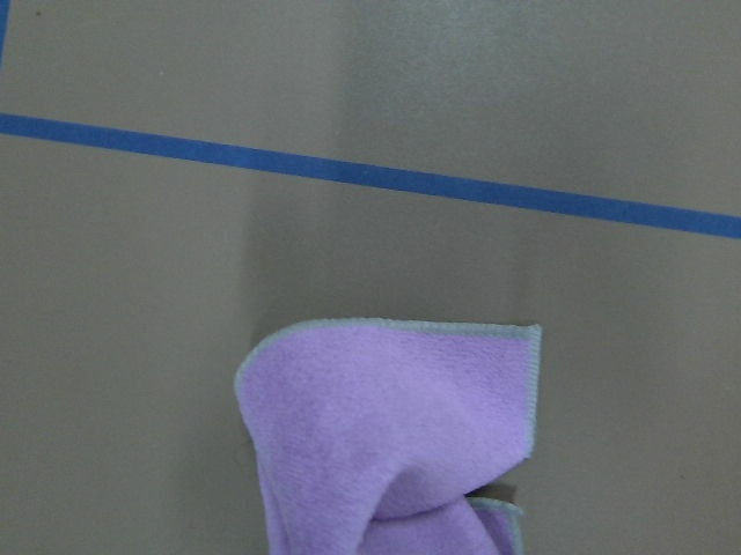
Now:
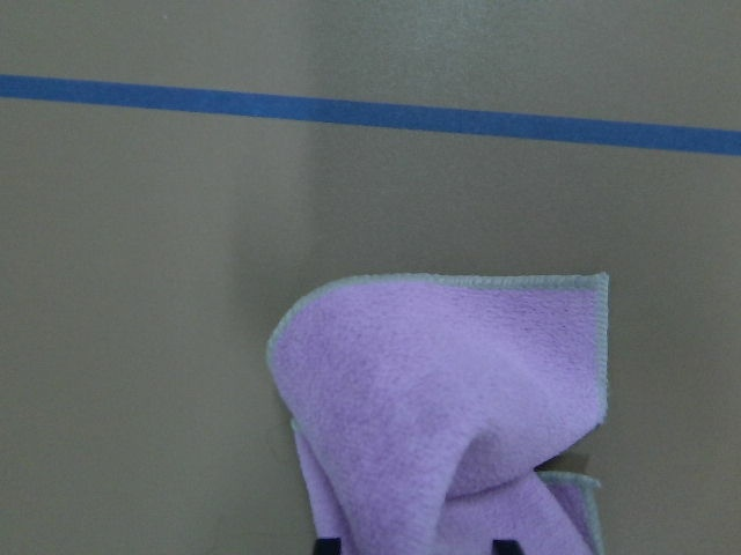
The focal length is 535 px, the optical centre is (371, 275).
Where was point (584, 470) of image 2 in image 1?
[511, 498]
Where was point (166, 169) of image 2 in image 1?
[157, 210]
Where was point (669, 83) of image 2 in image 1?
[604, 161]
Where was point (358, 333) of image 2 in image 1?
[310, 375]
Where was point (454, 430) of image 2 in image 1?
[380, 465]
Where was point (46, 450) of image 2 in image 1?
[37, 454]
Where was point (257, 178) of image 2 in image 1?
[238, 223]
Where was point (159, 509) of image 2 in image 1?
[134, 512]
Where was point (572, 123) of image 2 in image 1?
[517, 191]
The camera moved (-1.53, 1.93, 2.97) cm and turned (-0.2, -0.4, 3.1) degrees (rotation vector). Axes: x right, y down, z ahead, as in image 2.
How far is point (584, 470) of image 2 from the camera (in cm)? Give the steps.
Match in image 1: (511, 498)
Lens distortion: small
Without the rotation = (511, 498) rotated by (0.2, 0.4, -3.1) degrees = (527, 488)
Disparity in x = 527 - 584 = -57 px
Pixels from centre = 527 - 371 = 156 px
Depth = (focal length * move right - pixels from centre * move ahead) / disparity = (535 * (-1.53) - 156 * 2.97) / (-57) = (-818.55 - 463.32) / (-57) = -1281.87 / (-57) = 22.5 cm
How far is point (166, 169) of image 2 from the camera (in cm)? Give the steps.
Match in image 1: (157, 210)
Lens distortion: small
Without the rotation = (157, 210) rotated by (0.2, 0.4, -3.1) degrees = (158, 220)
Disparity in y = 220 - 169 = 51 px
Pixels from centre = 220 - 275 = -55 px
Depth = (focal length * move down - pixels from centre * move ahead) / disparity = (535 * 1.93 - (-55) * 2.97) / 51 = (1032.55 - (-163.35)) / 51 = 1195.9 / 51 = 23.4 cm
